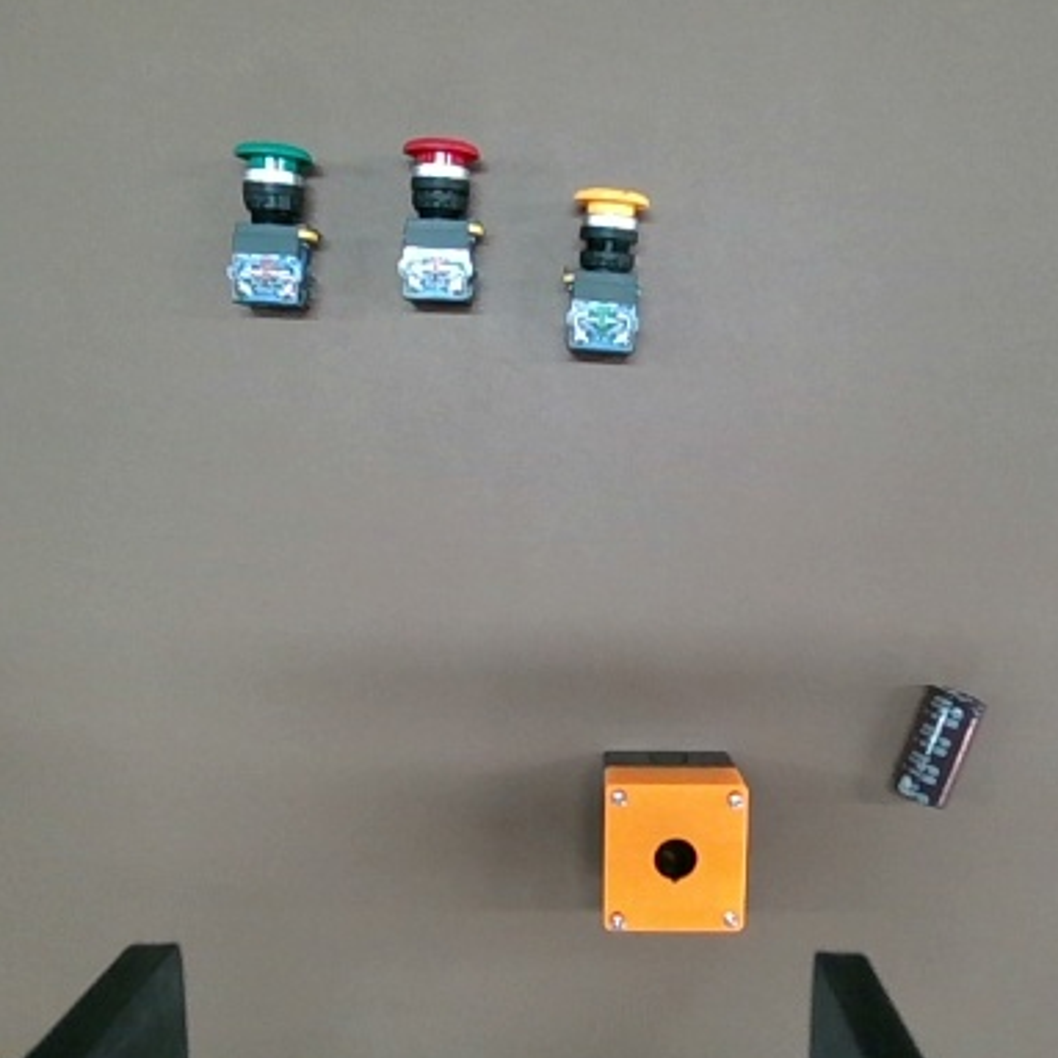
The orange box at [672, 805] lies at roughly 54 cm from the camera.
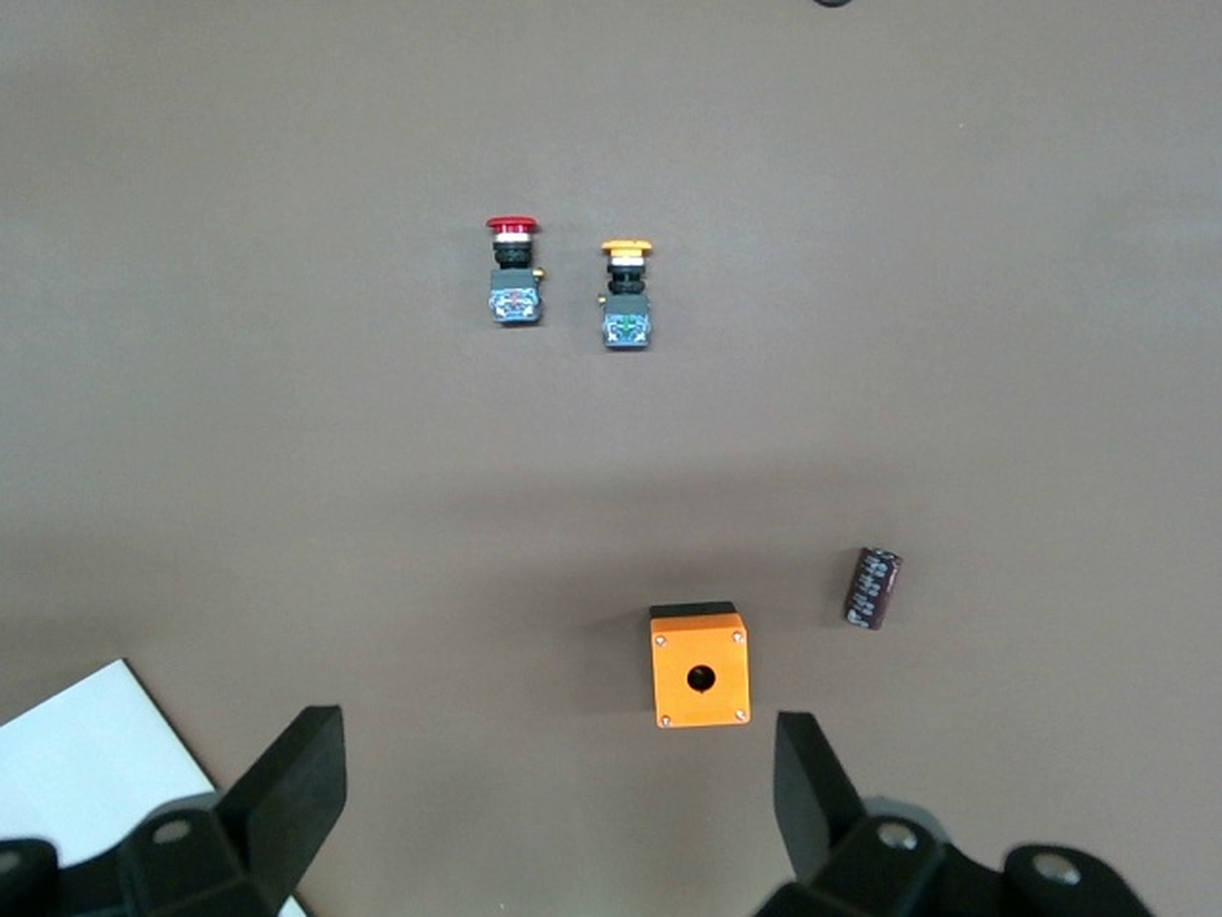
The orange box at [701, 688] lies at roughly 57 cm from the camera.
